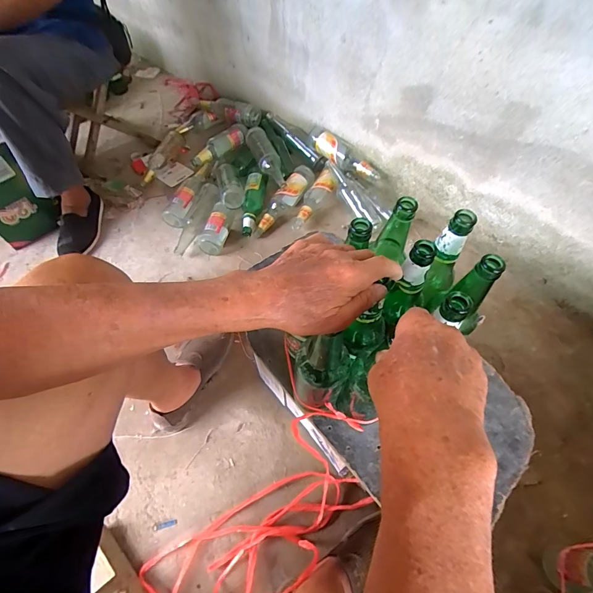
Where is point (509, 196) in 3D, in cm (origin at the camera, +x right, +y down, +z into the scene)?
(51.8, -24.4, 84.2)

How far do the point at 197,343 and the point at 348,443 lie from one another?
44.2cm

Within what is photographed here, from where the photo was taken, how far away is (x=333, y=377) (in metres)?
0.400

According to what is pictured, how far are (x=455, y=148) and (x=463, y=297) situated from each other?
681 mm

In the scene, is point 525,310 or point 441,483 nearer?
point 441,483

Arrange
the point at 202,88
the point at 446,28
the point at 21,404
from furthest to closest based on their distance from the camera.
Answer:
the point at 202,88 > the point at 446,28 > the point at 21,404

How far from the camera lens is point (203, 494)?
0.690 m

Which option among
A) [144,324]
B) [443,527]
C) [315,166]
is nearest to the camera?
[443,527]

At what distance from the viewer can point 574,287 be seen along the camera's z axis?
0.878 metres

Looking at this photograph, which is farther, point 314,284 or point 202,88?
point 202,88

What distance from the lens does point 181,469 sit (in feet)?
2.349

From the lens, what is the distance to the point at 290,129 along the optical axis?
1204 mm

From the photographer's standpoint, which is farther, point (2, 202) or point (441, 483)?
point (2, 202)

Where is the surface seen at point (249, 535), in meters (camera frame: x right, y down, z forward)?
(-0.086, 0.440, 0.637)

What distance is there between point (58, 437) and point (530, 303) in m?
1.042

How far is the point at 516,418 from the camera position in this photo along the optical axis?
55.3 cm

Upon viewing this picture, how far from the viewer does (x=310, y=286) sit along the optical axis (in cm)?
29.2

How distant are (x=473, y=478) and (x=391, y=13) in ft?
3.114

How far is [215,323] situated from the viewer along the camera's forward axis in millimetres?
277

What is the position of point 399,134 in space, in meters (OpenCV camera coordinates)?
(0.285, -0.447, 0.955)

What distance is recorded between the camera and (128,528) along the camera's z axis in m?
0.658

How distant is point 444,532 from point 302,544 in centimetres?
57.6

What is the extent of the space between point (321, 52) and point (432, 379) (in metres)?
1.055
